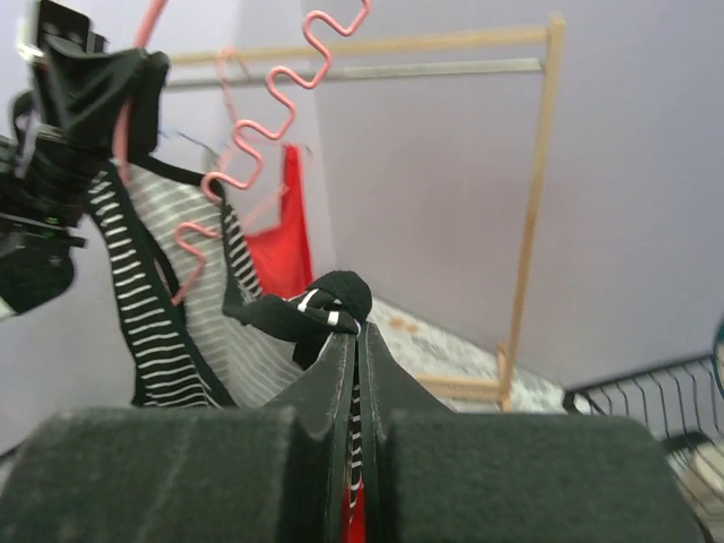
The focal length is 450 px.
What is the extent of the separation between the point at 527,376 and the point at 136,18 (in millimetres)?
916

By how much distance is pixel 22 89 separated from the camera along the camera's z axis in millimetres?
624

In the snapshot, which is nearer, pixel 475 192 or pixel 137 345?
pixel 137 345

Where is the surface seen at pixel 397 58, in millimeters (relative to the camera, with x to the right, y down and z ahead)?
(54, -336, 681)

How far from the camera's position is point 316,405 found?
0.261 feet

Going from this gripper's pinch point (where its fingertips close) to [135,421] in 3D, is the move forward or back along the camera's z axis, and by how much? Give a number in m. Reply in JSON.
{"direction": "back", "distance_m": 0.115}

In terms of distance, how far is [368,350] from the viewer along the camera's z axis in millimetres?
113

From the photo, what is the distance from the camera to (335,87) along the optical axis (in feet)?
3.09

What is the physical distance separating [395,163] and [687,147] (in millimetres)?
501

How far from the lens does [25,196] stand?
374 mm

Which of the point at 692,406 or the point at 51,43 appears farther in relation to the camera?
the point at 692,406

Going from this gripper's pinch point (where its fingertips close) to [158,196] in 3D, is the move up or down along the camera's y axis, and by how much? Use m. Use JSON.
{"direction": "up", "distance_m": 0.084}

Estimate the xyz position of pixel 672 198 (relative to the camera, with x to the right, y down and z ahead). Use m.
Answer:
(0.414, -0.104, 0.586)

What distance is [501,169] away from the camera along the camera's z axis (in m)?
0.75

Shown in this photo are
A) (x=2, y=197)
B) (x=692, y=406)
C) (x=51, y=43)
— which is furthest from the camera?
(x=692, y=406)

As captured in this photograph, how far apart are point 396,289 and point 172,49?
2.197 feet

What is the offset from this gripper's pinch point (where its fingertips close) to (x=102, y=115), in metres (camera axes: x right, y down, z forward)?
(-0.179, -0.131, 0.156)

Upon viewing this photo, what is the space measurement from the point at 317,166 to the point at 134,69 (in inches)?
30.66

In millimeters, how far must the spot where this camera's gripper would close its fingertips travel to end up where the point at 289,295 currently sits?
592

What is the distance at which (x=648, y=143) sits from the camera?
57.9 centimetres

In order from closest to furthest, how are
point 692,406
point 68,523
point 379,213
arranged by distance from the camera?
point 68,523 → point 692,406 → point 379,213

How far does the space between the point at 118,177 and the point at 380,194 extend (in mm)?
698

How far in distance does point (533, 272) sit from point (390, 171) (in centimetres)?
35.5

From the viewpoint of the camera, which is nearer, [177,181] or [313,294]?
[313,294]

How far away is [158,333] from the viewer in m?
0.34

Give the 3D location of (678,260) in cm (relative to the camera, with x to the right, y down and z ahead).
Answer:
(43.9, -2.2, 61.1)

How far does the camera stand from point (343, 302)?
0.14 meters
